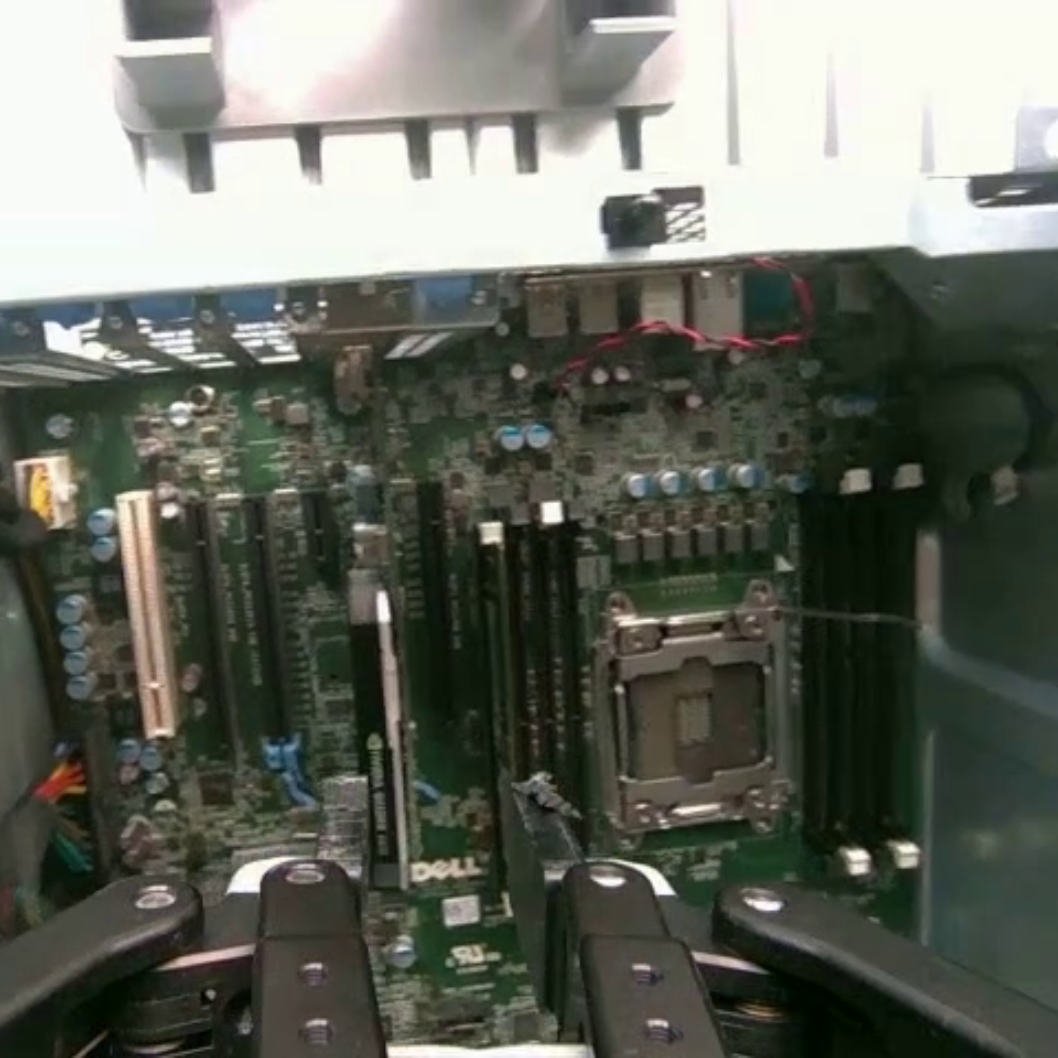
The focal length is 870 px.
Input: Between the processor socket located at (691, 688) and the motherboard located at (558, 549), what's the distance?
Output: 7.6 centimetres.
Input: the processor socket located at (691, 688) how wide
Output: 7.7 centimetres.
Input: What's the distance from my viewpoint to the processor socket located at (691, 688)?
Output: 32.9 centimetres.
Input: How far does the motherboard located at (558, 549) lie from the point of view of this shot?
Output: 31.5 centimetres.
